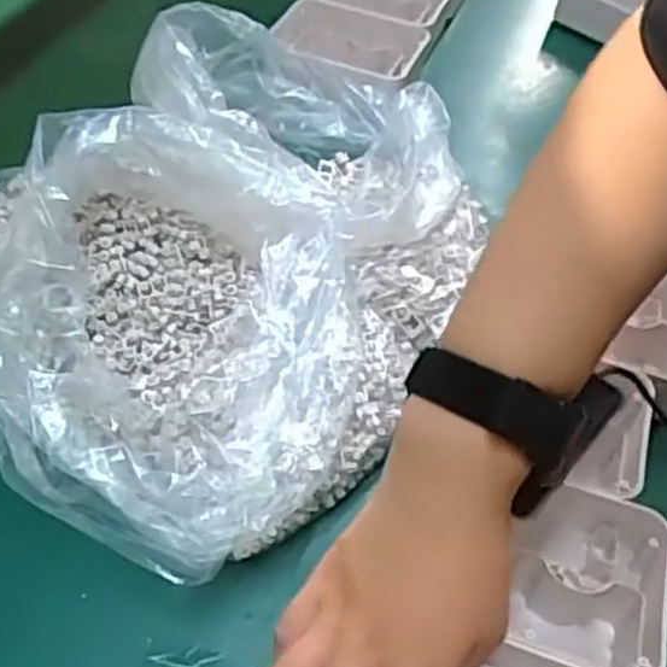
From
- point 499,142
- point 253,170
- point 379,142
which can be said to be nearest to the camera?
point 253,170

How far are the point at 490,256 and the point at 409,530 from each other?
0.368 feet

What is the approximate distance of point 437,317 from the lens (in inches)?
21.50

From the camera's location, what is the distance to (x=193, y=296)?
20.14 inches

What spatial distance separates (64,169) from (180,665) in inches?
11.11

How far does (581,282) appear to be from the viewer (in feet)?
1.025

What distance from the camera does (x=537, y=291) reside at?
31.4 centimetres

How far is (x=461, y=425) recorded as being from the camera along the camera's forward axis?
12.58 inches

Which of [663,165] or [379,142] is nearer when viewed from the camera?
[663,165]

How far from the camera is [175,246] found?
53.7 centimetres

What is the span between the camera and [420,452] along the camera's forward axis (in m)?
0.332

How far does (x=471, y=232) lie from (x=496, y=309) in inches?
11.63

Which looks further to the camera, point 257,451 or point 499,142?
point 499,142

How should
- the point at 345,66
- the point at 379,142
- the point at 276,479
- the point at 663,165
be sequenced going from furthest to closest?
the point at 345,66
the point at 379,142
the point at 276,479
the point at 663,165

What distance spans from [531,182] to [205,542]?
213 mm

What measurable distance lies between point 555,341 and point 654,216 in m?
0.056

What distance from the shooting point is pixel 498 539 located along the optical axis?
0.325 meters

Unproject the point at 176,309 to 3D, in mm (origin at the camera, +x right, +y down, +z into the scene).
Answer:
(-96, -15, 508)

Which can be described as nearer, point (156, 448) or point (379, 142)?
point (156, 448)

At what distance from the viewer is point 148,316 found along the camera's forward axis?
0.506 m

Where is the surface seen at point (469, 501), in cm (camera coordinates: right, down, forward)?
(5.2, 6.4, 32.2)

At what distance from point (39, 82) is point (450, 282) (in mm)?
449

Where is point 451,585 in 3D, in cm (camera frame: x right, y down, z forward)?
(4.5, 9.7, 32.3)
